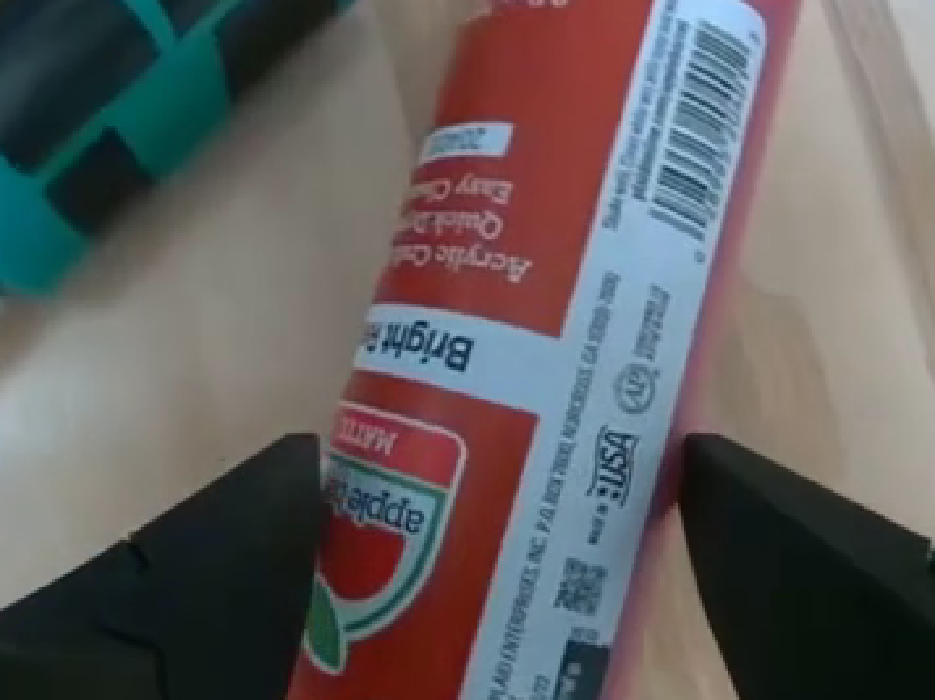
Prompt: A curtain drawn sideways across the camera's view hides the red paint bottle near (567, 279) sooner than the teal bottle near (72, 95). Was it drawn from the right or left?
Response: right

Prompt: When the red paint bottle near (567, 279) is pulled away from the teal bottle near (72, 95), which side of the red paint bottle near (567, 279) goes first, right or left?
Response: right

